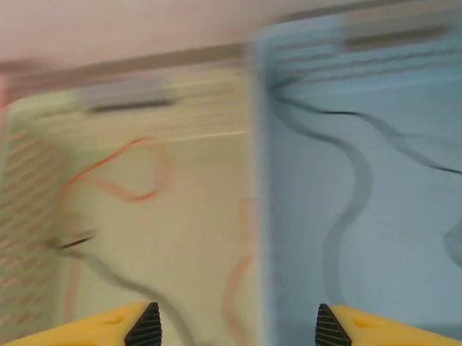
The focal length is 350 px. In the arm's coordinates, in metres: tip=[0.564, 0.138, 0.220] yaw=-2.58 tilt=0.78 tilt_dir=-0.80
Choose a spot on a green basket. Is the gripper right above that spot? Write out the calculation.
Green basket: at (193, 236)
Where the gripper would land: (281, 306)
Offset right in the picture ≈ -0.081 m
Offset up in the picture ≈ 0.057 m
Picture right, in the arm's axes = (cos(yaw), sin(yaw)) = (cos(-2.58), sin(-2.58)) = (-0.846, -0.533)
Picture up, in the arm's axes = (-sin(yaw), cos(yaw)) = (0.533, -0.846)
Move = offset right × picture right + offset up × picture up = -0.081 × (-0.846, -0.533) + 0.057 × (0.533, -0.846) = (0.099, -0.005) m
Target = tip + move = (0.564, 0.138) + (0.099, -0.005) = (0.663, 0.133) m
Distance to move = √(0.099² + (-0.005)²) = 0.099 m
Lined up (within 0.02 m)? 0.099 ≥ 0.02, so no
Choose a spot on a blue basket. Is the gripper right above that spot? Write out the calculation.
Blue basket: at (413, 263)
Where the gripper would land: (281, 306)
Offset right in the picture ≈ 0.095 m
Offset up in the picture ≈ 0.030 m
Picture right, in the arm's axes = (cos(yaw), sin(yaw)) = (cos(-2.58), sin(-2.58)) = (-0.846, -0.533)
Picture up, in the arm's axes = (-sin(yaw), cos(yaw)) = (0.533, -0.846)
Move = offset right × picture right + offset up × picture up = 0.095 × (-0.846, -0.533) + 0.030 × (0.533, -0.846) = (-0.064, -0.076) m
Target = tip + move = (0.564, 0.138) + (-0.064, -0.076) = (0.500, 0.062) m
Distance to move = √((-0.064)² + (-0.076)²) = 0.099 m
Lined up (within 0.02 m)? 0.099 ≥ 0.02, so no
